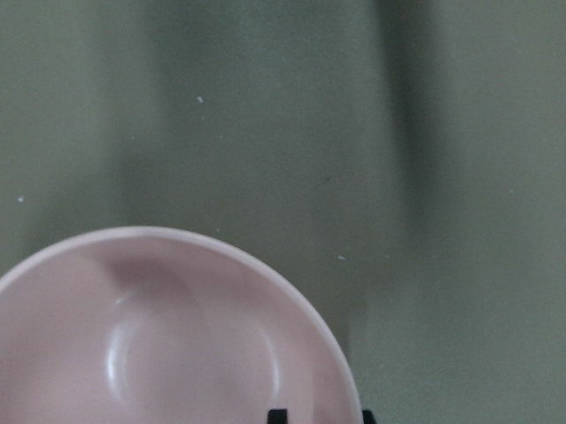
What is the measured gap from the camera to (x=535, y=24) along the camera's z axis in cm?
17.1

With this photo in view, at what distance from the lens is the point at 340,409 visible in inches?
6.06

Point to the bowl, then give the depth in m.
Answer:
(159, 354), 0.178 m

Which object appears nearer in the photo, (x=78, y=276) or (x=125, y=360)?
(x=78, y=276)

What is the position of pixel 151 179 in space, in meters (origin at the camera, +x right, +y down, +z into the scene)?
(-0.058, -0.014, 0.179)

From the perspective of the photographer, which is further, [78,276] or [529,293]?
[529,293]

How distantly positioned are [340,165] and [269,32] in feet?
0.211

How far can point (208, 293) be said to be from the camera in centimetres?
17.4

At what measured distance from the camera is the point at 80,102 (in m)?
0.179

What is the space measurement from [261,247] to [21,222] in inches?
4.22

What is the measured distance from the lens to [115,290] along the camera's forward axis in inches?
6.62

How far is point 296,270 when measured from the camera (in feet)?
0.586

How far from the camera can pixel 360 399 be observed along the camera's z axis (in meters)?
0.180

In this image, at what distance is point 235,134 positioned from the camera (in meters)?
0.177

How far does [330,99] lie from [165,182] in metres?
0.080

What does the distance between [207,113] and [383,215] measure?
0.088 meters

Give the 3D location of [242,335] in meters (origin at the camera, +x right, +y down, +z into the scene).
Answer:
(-0.018, 0.053, 0.177)
